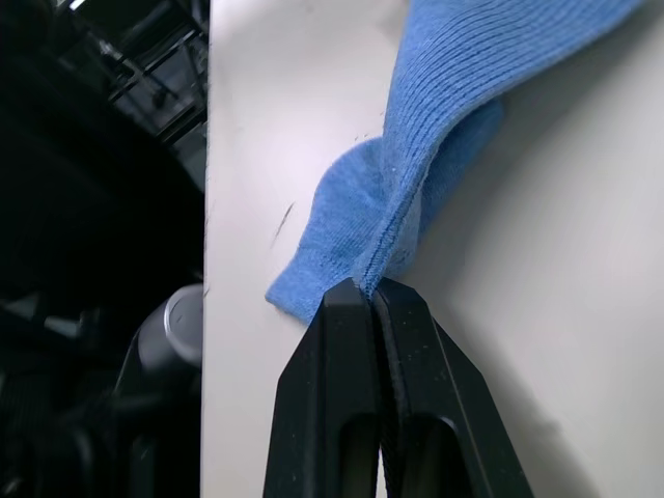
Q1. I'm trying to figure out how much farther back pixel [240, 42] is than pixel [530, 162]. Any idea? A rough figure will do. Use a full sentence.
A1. In this image, pixel [240, 42] is behind pixel [530, 162] by roughly 16 centimetres.

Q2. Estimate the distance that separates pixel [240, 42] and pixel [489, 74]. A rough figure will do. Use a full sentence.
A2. In the real scene, pixel [240, 42] and pixel [489, 74] are separated by 22 centimetres, point to point.

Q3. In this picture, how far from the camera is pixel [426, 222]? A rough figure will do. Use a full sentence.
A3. Measured from the camera, pixel [426, 222] is 12 centimetres away.

